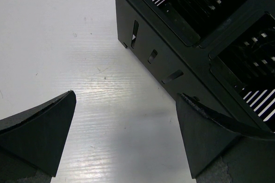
Sideways distance, fingertips to the black caddy at (x=170, y=54)? -> right: 3.9 centimetres
Tell me whether the jaws would still fall short of the black caddy at (x=170, y=54) once pushed 6 centimetres along their axis. (Y/N) -> N
